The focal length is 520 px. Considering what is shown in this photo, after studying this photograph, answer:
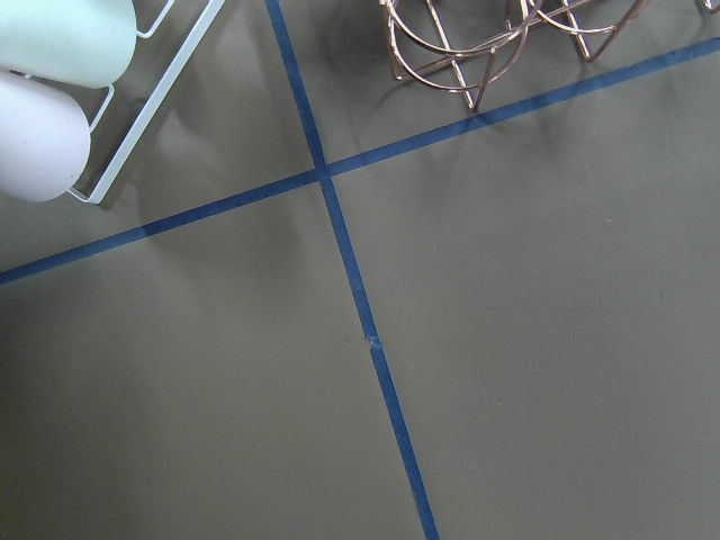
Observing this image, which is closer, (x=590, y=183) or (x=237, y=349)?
(x=590, y=183)

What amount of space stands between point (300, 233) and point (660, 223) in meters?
0.261

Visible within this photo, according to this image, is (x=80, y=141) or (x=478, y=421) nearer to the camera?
(x=80, y=141)

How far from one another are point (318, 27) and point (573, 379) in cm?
32.4

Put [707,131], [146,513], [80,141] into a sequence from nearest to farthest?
[80,141]
[707,131]
[146,513]

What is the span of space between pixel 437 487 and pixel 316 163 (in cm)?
26.1

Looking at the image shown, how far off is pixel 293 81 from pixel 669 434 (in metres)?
0.379

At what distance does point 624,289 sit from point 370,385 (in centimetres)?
19.7

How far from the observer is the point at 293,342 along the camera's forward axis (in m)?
0.404

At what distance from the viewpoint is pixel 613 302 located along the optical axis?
0.376 meters

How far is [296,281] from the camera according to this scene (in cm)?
40.3

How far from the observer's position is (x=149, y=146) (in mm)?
415

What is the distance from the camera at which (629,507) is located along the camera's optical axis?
0.376m

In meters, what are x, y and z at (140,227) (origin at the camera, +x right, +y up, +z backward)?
(-0.176, 0.036, -0.417)

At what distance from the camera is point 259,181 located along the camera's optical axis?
0.405 m

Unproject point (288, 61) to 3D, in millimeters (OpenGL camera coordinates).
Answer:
(-55, 162, -401)

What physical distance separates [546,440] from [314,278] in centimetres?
20.9

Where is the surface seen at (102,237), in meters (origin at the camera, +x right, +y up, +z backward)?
(-0.207, 0.028, -0.421)

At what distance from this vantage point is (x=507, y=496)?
1.266 feet

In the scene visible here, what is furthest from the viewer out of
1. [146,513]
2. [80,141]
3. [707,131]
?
[146,513]

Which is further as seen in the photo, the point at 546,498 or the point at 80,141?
the point at 546,498

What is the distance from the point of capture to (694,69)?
36.7 centimetres

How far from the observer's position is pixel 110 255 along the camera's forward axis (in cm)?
42.0
